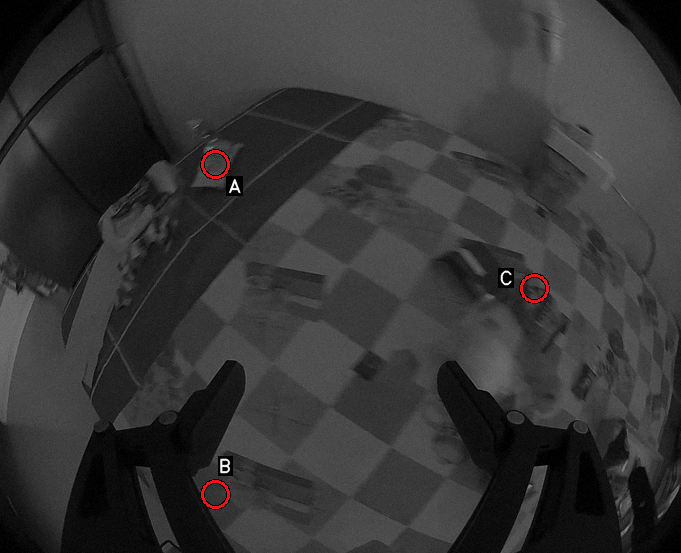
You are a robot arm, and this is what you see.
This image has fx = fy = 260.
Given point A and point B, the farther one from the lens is point A.
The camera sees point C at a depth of 22.5cm.
